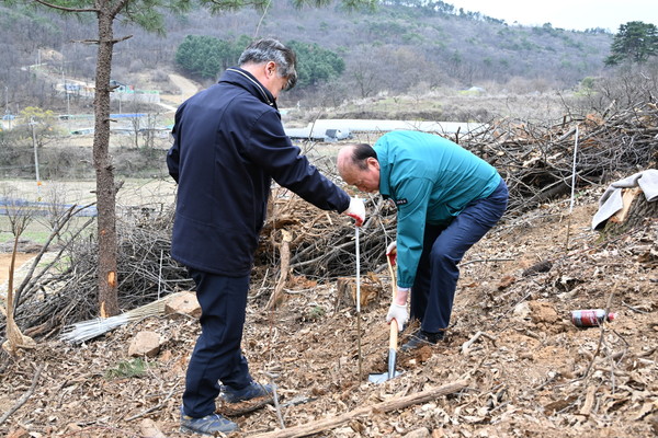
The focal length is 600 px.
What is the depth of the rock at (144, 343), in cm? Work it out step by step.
Edge pixels: (129, 344), (162, 344)
Real size ≈ 24.1 cm
Size in the image = 162 - 129 = 33 px
Distance from the camera = focal length × real size / size in the image = 600 × 24.1 / 33 = 438.2 cm
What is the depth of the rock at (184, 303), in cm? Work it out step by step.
Edge pixels: (164, 307), (200, 308)
Real size ≈ 30.1 cm
Size in the image = √((200 - 164)² + (308 - 307)²) = 36 px
Distance from the camera = focal length × real size / size in the image = 600 × 30.1 / 36 = 501.7 cm
